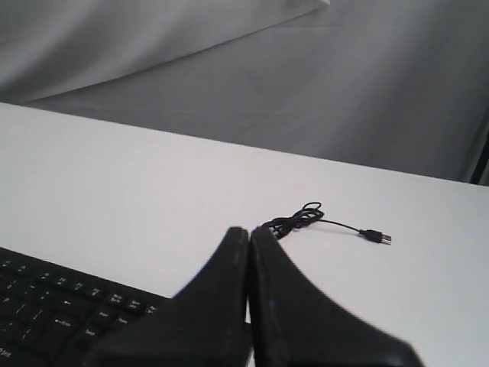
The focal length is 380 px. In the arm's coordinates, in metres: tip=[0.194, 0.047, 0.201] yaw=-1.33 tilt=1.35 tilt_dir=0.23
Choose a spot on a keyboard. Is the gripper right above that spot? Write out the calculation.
Keyboard: pixel (58, 309)
Going straight down, the gripper lands: below the picture
Offset right in the picture ~ -0.153 m
Offset up in the picture ~ 0.137 m
Picture right, in the arm's axes = (cos(yaw), sin(yaw)) = (cos(-1.33), sin(-1.33)) = (0.238, -0.971)
Picture up, in the arm's axes = (-sin(yaw), cos(yaw)) = (0.971, 0.238)
Move = offset right * picture right + offset up * picture up = -0.153 * (0.238, -0.971) + 0.137 * (0.971, 0.238) = (0.097, 0.181) m
Goal = tip + move = (0.194, 0.047) + (0.097, 0.181) = (0.291, 0.228) m
Length of the move = sqrt(0.097**2 + 0.181**2) = 0.205 m
Lined up (within 0.02 m)? 0.205 >= 0.02, so no
